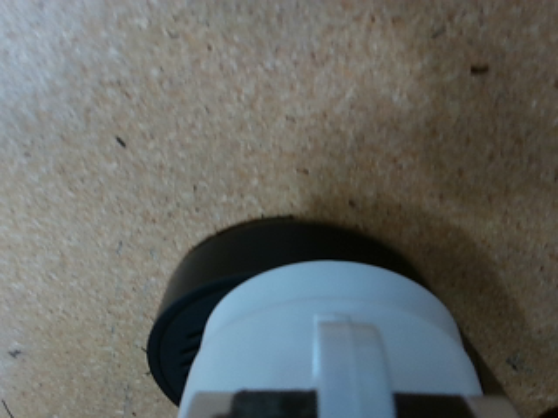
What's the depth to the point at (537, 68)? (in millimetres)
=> about 158 mm
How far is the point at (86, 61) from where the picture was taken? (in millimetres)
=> about 170 mm
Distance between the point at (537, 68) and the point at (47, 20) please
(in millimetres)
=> about 148 mm
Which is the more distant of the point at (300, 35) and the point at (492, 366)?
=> the point at (492, 366)
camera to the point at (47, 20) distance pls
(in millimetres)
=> about 163 mm
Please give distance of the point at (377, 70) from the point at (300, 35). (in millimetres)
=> about 26 mm
